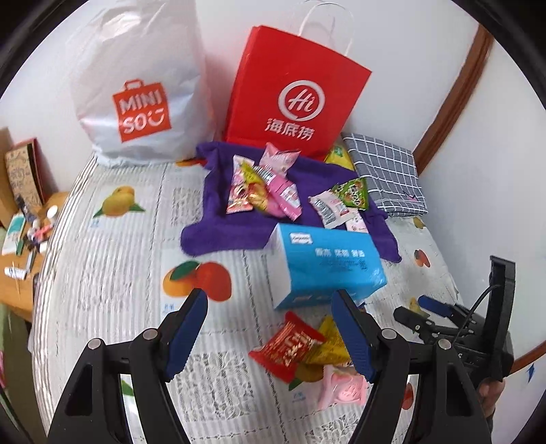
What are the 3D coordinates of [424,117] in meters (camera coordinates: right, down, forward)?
(0.547, -0.421, 0.494)

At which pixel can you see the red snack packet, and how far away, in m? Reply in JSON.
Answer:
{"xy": [287, 347], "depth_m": 0.197}

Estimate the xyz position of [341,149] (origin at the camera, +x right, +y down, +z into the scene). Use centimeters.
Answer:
(18.3, -22.2, 47.7)

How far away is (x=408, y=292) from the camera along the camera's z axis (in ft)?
1.09

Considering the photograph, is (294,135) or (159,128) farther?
(294,135)

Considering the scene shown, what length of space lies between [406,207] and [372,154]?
174 millimetres

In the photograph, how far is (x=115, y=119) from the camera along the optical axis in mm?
222

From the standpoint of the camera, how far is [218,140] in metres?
0.40

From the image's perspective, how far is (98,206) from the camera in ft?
0.78

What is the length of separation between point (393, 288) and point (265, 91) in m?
0.41

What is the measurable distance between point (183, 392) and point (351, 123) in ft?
2.20

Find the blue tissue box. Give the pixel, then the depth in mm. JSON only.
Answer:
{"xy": [326, 264], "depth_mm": 231}

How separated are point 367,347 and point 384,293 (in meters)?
0.30

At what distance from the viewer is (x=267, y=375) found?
7.51 inches

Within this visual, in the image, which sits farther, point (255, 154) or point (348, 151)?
point (348, 151)

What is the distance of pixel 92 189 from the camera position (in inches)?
9.86

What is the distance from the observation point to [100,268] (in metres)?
0.19

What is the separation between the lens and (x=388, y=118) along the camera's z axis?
495 mm

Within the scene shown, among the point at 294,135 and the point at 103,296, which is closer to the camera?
the point at 103,296
